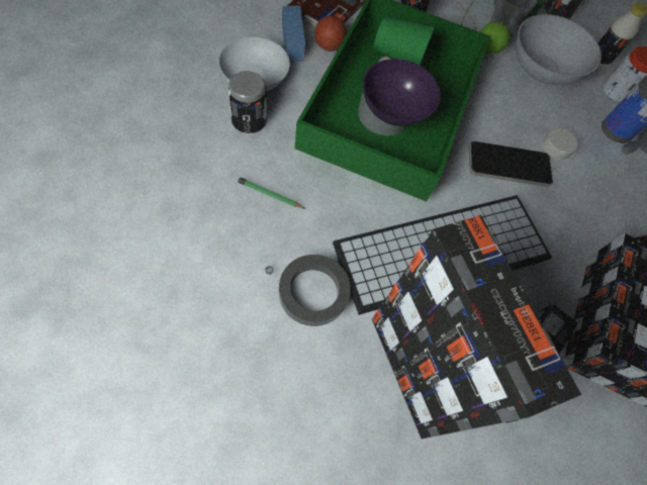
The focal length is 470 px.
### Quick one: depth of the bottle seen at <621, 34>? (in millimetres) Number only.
972

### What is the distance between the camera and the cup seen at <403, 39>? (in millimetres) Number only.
873

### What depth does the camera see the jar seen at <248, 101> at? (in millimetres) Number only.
795

